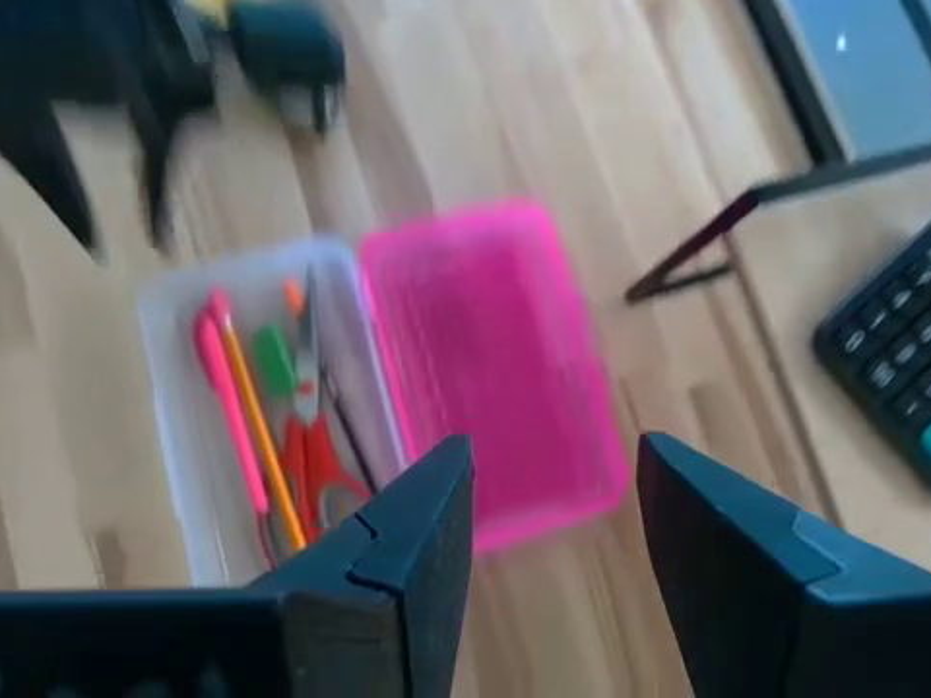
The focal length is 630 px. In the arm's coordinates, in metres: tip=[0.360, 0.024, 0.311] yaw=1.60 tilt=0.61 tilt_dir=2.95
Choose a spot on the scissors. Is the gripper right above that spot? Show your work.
Scissors: pixel (328, 493)
Spot straight below the gripper: (452, 489)
Offset right in the picture ≈ -0.078 m
Offset up in the picture ≈ -0.004 m
Picture right, in the arm's axes = (cos(yaw), sin(yaw)) = (cos(1.60), sin(1.60)) = (-0.029, 1.000)
Picture up, in the arm's axes = (-sin(yaw), cos(yaw)) = (-1.000, -0.029)
Move = offset right * picture right + offset up * picture up = -0.078 * (-0.029, 1.000) + (-0.004) * (-1.000, -0.029) = (0.006, -0.078) m
New position = tip + move = (0.360, 0.024) + (0.006, -0.078) = (0.366, -0.054) m
Length of the move = sqrt(0.006^2 + (-0.078)^2) = 0.078 m
Lined up (within 0.02 m)? 0.078 >= 0.02, so no
